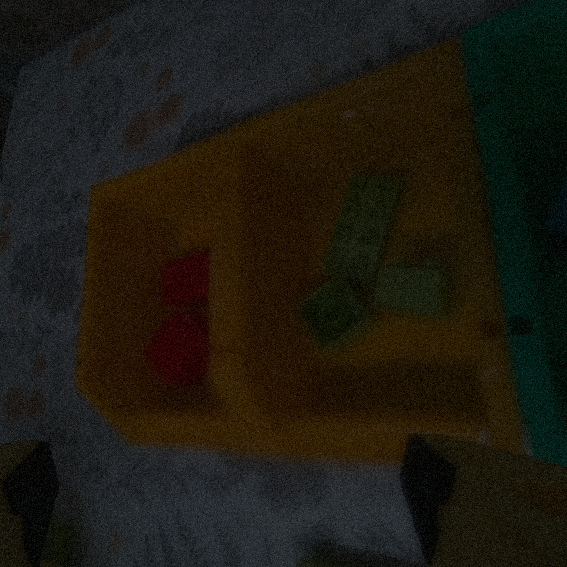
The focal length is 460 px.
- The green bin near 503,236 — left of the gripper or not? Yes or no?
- No
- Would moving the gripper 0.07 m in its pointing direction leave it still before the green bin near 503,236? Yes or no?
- Yes
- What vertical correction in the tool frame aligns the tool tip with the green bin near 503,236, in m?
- Up 0.018 m
